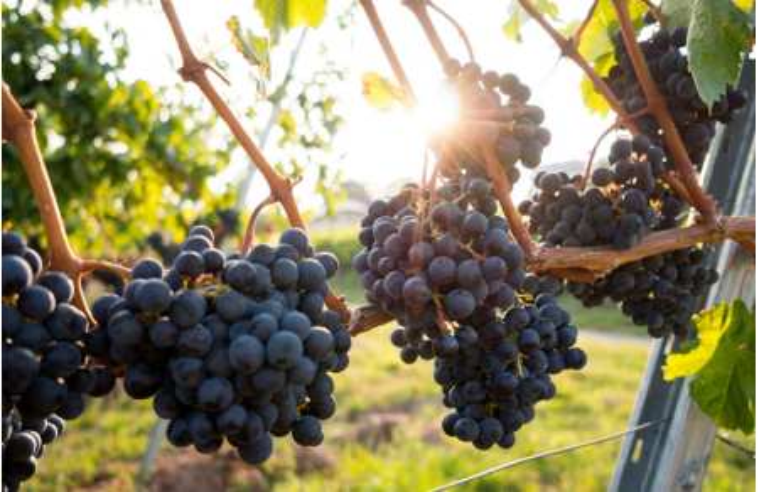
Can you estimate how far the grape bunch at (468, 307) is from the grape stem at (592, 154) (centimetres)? 16.4
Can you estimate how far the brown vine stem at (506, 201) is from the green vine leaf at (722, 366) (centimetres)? 20.0
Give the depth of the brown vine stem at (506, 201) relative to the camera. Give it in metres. 0.658
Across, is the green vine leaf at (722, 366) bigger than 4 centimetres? Yes
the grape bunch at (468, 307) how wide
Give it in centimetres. 7.9
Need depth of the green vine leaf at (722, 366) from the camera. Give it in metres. 0.781
